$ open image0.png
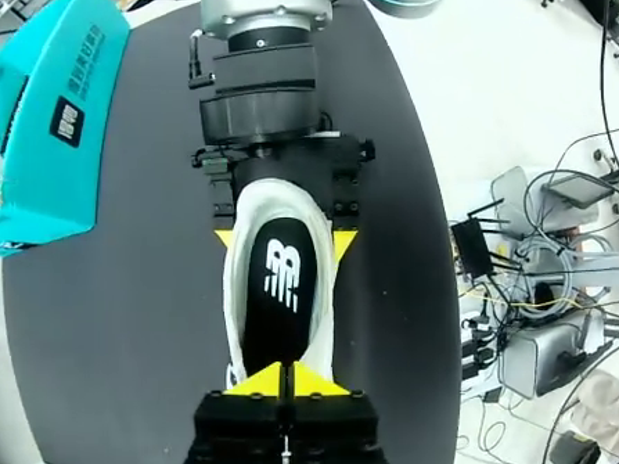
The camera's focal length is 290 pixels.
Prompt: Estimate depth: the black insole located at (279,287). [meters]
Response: 0.227 meters

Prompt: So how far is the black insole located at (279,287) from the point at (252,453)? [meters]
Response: 0.168 meters

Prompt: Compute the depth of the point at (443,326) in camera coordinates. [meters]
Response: 0.268 meters

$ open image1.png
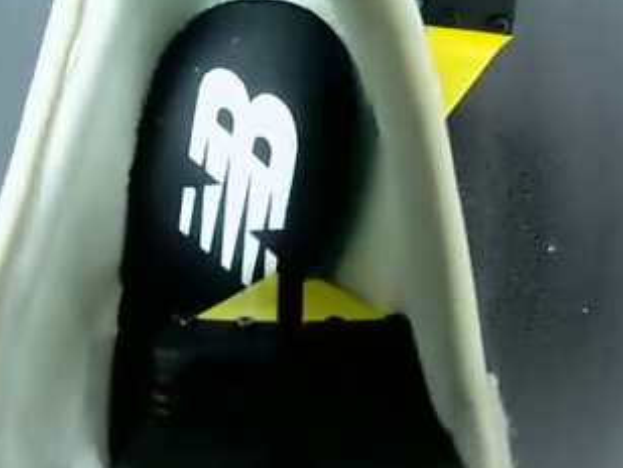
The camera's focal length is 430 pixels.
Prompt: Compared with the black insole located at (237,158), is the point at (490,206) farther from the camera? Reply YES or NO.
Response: YES

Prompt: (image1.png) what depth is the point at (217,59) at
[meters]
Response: 0.097 meters

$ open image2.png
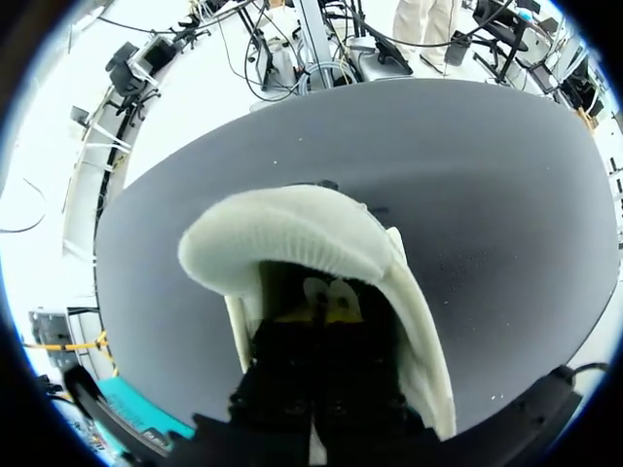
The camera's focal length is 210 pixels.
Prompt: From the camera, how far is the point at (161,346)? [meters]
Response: 0.173 meters

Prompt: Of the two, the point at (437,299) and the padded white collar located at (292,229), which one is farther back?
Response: the point at (437,299)

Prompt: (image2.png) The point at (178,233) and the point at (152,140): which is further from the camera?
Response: the point at (152,140)

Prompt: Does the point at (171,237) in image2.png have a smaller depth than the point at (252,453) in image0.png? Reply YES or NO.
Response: NO

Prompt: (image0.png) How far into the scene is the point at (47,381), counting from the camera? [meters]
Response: 0.266 meters

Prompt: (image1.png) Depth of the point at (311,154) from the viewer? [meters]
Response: 0.101 meters

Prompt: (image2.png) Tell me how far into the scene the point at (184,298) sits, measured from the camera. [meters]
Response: 0.172 meters

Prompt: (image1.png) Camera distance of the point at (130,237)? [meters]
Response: 0.108 meters

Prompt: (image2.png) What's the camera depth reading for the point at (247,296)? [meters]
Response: 0.076 meters

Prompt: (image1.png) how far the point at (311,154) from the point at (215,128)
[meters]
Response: 0.025 meters

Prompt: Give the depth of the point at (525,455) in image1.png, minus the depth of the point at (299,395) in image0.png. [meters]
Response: 0.059 meters

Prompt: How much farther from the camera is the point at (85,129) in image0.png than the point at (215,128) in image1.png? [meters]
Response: 0.181 meters

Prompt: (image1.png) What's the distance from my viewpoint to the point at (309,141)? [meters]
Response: 0.100 meters

